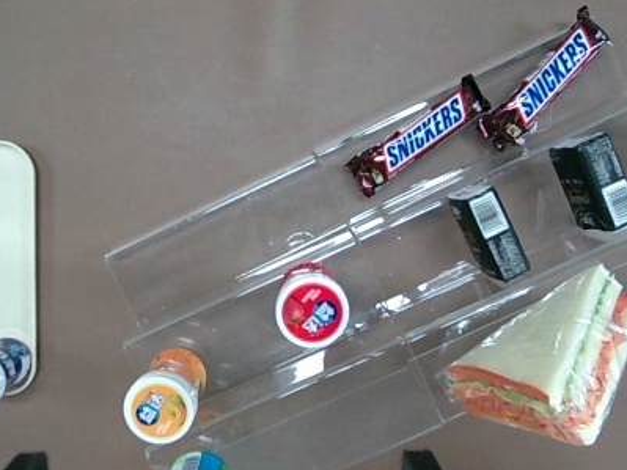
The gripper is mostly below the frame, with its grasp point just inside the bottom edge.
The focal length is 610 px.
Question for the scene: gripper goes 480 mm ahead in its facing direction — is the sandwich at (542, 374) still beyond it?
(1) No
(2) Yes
1

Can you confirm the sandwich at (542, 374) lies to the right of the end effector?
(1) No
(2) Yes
2

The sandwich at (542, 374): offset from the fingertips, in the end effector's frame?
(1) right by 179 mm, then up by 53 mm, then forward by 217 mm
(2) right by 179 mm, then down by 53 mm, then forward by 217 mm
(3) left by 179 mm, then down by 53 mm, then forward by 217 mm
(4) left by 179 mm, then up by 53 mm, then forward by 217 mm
2

